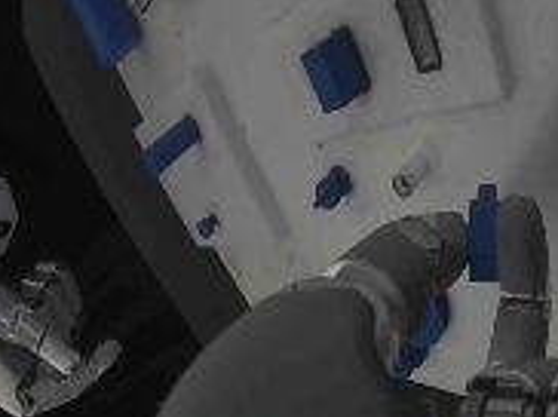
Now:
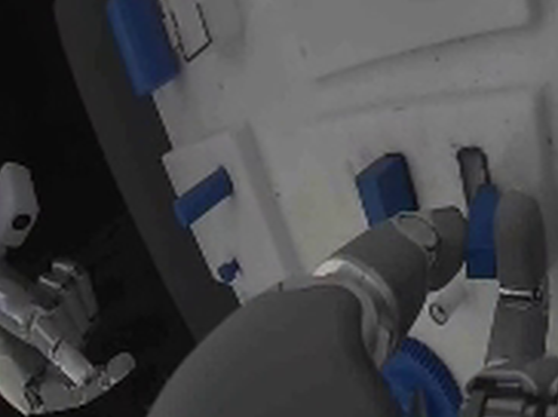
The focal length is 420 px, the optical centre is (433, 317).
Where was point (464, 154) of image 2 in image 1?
[402, 0]
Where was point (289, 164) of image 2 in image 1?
[249, 88]
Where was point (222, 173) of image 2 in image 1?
[188, 120]
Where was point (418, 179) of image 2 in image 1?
[363, 46]
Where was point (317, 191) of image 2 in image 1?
[277, 108]
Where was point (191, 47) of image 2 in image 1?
out of view
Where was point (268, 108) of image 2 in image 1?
[223, 38]
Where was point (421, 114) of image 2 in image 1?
out of view
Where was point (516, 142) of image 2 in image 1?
out of view
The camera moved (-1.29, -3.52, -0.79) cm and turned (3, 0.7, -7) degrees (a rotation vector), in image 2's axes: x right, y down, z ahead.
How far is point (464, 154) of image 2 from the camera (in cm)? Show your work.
Match in image 1: (402, 0)
Lens distortion: too large to triangulate
Depth ≈ 13.9 cm
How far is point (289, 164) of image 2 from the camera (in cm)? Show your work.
Match in image 1: (249, 88)
Lens distortion: too large to triangulate
Depth ≈ 22.5 cm
